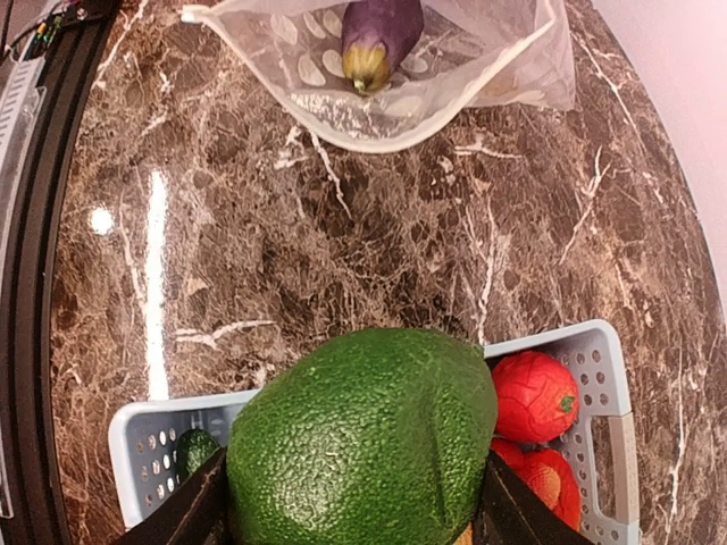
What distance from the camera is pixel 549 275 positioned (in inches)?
11.96

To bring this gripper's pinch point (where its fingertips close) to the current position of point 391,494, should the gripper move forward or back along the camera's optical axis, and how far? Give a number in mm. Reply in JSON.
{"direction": "back", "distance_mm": 26}

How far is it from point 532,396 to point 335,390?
7.02 inches

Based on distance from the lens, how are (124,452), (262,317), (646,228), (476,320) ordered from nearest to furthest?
(124,452), (262,317), (476,320), (646,228)

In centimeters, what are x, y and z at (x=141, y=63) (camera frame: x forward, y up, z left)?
(30.7, 20.8, 20.9)

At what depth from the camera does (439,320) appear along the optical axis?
0.919ft

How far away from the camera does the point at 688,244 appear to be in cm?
34.7

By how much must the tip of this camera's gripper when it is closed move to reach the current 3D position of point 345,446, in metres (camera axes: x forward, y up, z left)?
(-0.023, 0.018, 0.002)

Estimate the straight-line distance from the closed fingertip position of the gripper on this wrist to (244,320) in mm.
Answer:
185

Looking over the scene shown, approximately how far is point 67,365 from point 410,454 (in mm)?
277

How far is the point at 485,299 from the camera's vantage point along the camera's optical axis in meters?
0.290

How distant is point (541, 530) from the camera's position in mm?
55

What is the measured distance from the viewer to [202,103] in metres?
0.302

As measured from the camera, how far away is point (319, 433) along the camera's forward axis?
0.072 metres

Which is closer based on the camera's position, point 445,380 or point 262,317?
point 445,380

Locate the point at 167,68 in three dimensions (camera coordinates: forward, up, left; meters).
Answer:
(0.309, 0.196, 0.178)

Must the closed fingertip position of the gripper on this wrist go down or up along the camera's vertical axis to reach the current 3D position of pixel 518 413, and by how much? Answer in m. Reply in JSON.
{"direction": "down", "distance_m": 0.033}

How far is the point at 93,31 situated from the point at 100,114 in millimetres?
143

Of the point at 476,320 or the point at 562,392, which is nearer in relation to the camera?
the point at 562,392

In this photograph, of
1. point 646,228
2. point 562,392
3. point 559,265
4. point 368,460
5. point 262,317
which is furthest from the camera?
point 646,228

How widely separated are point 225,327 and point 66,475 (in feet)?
0.579

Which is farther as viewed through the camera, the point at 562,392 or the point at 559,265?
the point at 559,265

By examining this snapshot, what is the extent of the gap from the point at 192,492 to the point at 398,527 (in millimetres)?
43

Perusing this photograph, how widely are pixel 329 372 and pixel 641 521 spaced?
0.403 m

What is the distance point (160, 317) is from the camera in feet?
0.828

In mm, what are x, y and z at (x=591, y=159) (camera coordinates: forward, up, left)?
(349, 121, -253)

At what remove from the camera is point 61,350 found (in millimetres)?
233
